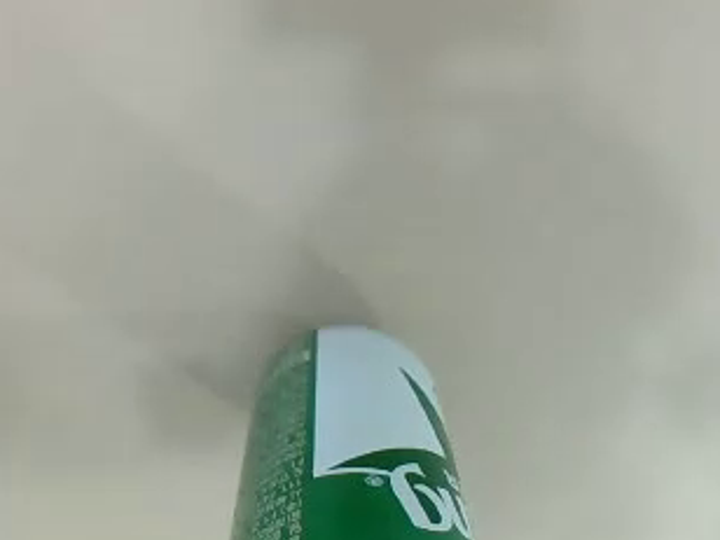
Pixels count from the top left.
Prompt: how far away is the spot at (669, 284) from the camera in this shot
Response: The spot at (669, 284) has a depth from the camera of 9.3 inches.

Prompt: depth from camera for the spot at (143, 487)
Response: The spot at (143, 487) appears at a camera distance of 9.8 inches.

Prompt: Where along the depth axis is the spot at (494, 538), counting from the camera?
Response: In this image, the depth of the spot at (494, 538) is roughly 10.2 inches.

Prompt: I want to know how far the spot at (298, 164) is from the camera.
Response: From where the picture was taken, the spot at (298, 164) is about 8.8 inches away.

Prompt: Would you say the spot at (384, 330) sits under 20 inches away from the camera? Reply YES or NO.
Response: YES.

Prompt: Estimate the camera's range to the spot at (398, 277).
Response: The camera is separated from the spot at (398, 277) by 9.2 inches.

